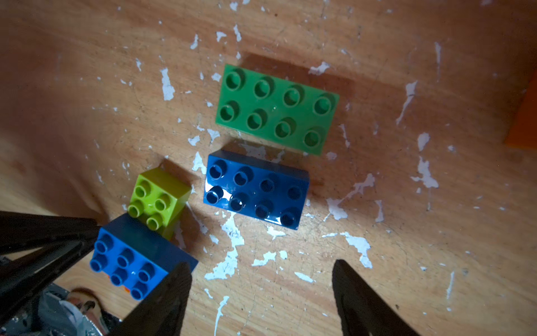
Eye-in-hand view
Turn the image a quarter turn anticlockwise: which of the green brick at pixel (277, 109) or the dark blue brick at pixel (255, 190) is then nearer the right-hand edge? Answer: the dark blue brick
In a NumPy image array indexed as img[row, col] with row 0 at the top, is the row index of the green brick at pixel (277, 109) larger than that of the dark blue brick at pixel (255, 190)? Answer: no
